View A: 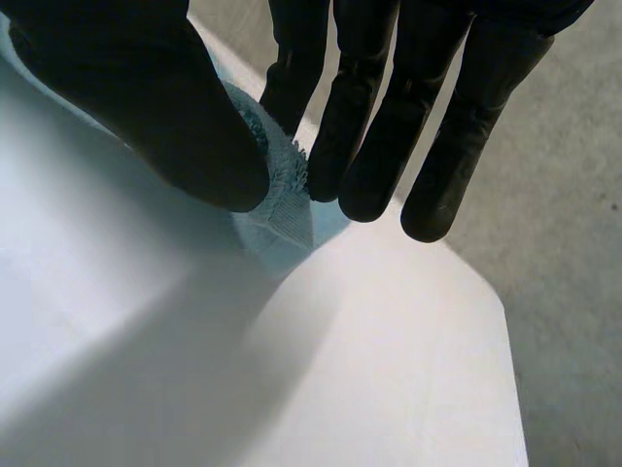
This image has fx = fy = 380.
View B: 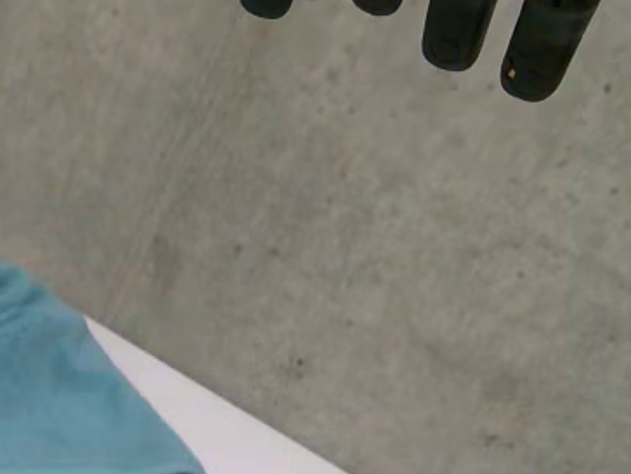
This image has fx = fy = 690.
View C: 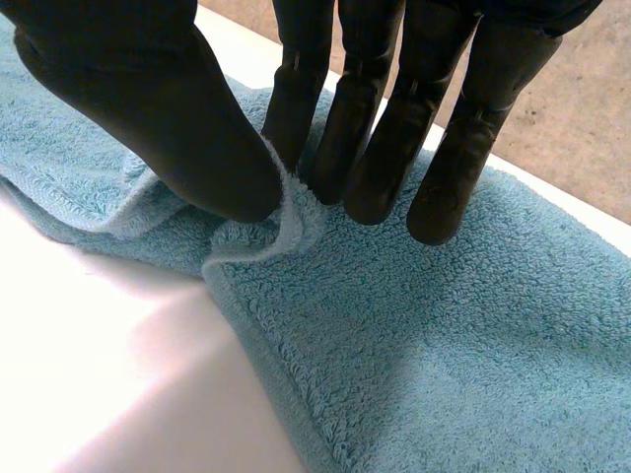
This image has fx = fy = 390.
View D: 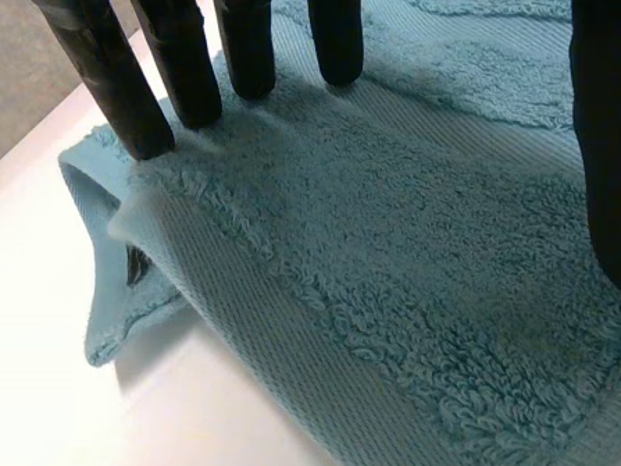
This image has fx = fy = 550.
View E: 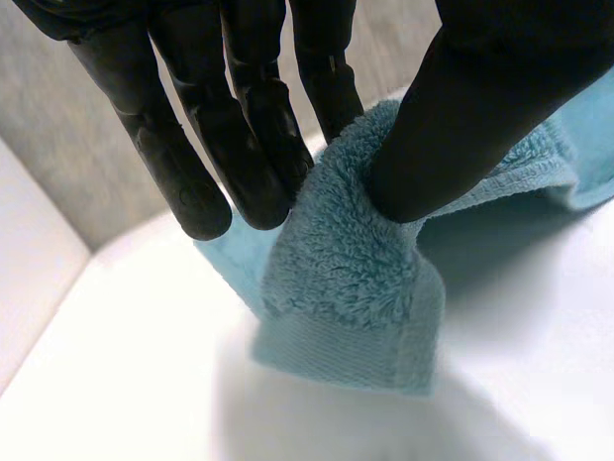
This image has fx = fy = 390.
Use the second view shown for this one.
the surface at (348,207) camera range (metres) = 0.693
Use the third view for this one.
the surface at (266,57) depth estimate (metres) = 0.636
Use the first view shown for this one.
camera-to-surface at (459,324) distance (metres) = 0.471
